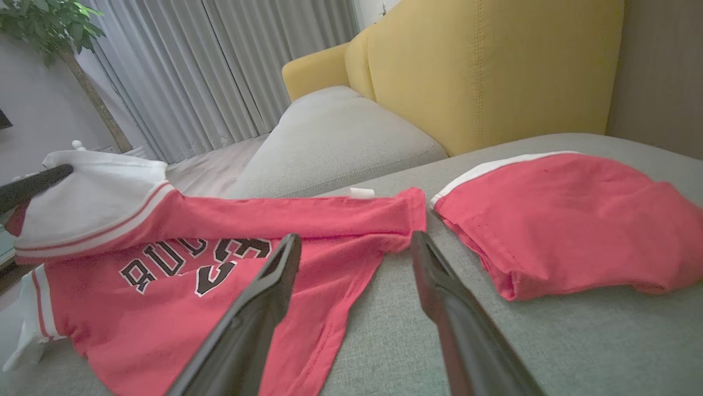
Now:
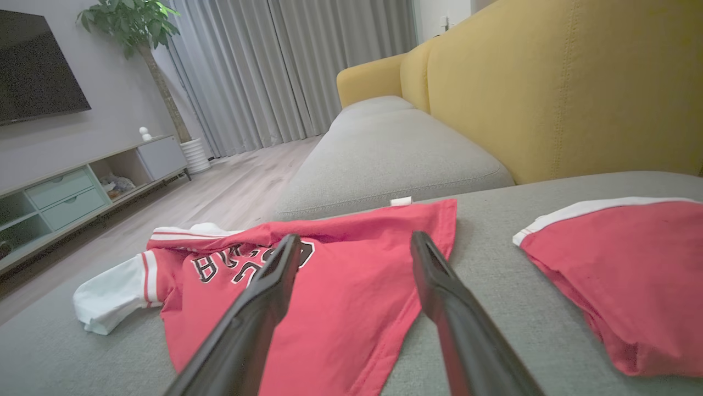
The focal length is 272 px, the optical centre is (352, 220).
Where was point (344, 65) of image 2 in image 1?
[289, 58]
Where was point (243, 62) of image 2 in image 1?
[180, 61]
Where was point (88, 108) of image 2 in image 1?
[8, 125]
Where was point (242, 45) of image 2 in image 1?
[177, 44]
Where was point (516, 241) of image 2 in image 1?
[431, 205]
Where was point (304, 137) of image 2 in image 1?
[256, 135]
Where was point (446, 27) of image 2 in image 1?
[383, 14]
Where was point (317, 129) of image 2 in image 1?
[268, 125]
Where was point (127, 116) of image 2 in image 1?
[55, 130]
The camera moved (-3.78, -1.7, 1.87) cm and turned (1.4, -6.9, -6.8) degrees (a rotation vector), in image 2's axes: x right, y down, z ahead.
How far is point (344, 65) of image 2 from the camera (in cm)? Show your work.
In image 1: (289, 58)
Lens distortion: small
Corrected for the turn = (289, 58) rotated by (-1.4, 6.9, 6.8) degrees = (342, 65)
Parallax in x = 342 - 344 = -2 px, too small to triangulate
Depth by eye: about 327.5 cm
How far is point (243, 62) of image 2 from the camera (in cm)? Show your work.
In image 1: (180, 61)
Lens distortion: small
Corrected for the turn = (180, 61) rotated by (-1.4, 6.9, 6.8) degrees = (242, 63)
Parallax in x = 242 - 243 = -1 px, too small to triangulate
Depth by eye: about 328.6 cm
